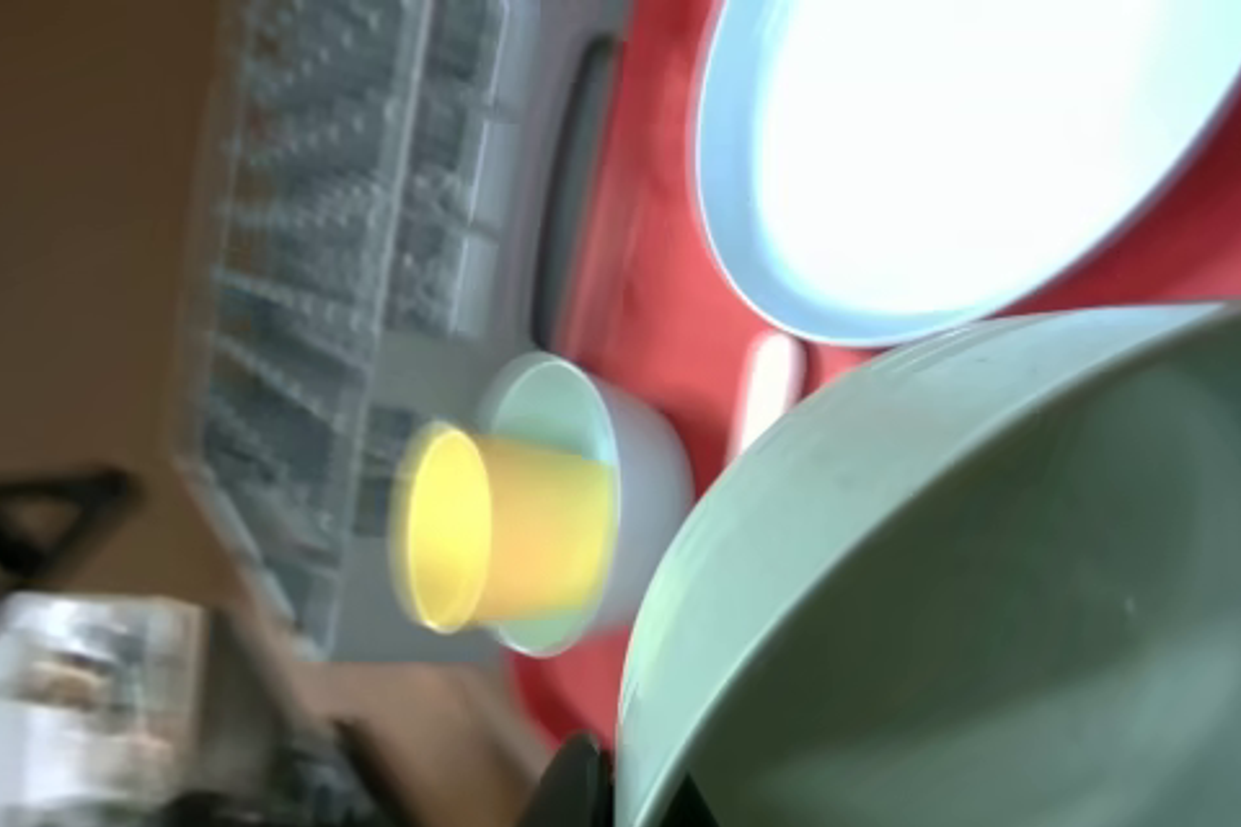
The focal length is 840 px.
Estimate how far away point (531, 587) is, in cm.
29.2
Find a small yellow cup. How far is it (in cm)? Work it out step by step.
Pixel: (505, 502)
Edges: (487, 622), (517, 443)
Size in pixels = √((517 − 487)² + (622 − 443)²) = 181 px
Actual size ≈ 6.4 cm
Distance from the camera = focal length × actual size ÷ size in pixels = 840 × 6.4 ÷ 181 = 29.7 cm
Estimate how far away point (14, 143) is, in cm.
71.1
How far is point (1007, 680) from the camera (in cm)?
12.9
